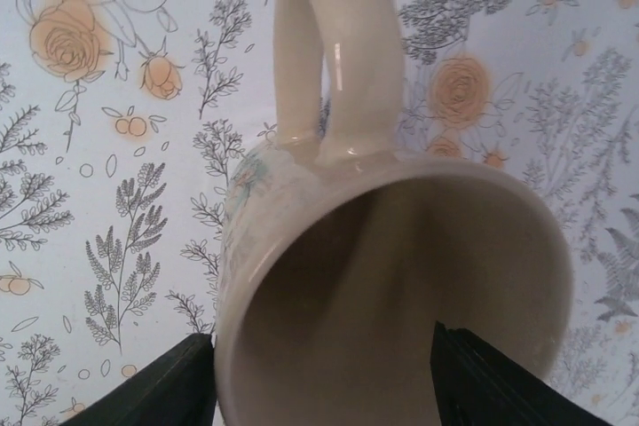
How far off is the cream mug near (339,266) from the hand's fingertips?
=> About 110 millimeters.
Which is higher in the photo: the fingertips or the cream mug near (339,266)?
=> The cream mug near (339,266).
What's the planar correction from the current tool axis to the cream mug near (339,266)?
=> Right: 2 millimeters / down: 41 millimeters.
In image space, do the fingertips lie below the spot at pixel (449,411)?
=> No.
